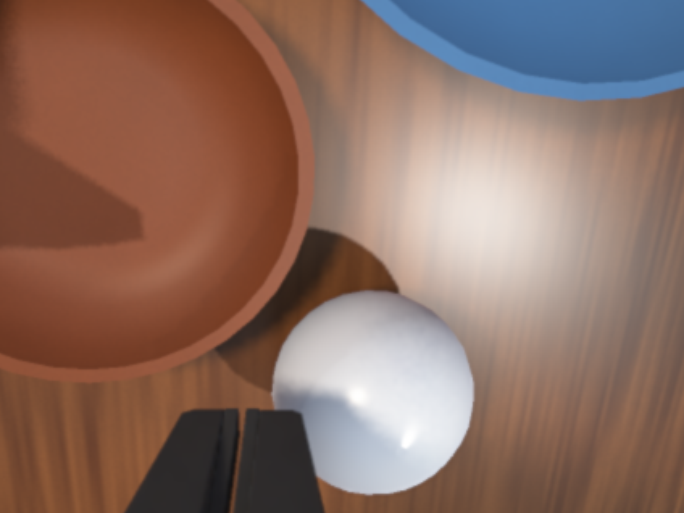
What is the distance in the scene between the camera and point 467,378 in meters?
0.14

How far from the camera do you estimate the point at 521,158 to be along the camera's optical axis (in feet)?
0.54

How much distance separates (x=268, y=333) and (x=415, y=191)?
1.87 inches

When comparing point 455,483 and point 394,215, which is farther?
point 455,483

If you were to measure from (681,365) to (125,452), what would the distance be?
150 millimetres

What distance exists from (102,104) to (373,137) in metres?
0.06

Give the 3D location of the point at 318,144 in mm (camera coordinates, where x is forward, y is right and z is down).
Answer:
(152, -5, -24)

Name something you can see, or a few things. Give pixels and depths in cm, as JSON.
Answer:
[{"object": "bowl", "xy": [99, 162], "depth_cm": 14.0}, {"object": "ball", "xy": [376, 391], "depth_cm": 13.2}]

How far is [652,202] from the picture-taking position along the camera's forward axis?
17.7cm

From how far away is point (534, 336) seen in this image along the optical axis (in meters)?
0.18

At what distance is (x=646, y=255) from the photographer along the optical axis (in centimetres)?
18.2

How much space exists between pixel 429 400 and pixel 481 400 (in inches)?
2.31

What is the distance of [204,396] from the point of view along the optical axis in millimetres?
169

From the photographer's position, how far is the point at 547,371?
190mm

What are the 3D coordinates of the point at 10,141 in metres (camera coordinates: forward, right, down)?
(0.135, -0.063, -0.022)

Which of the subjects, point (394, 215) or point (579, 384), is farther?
point (579, 384)

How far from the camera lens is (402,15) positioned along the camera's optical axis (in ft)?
0.38
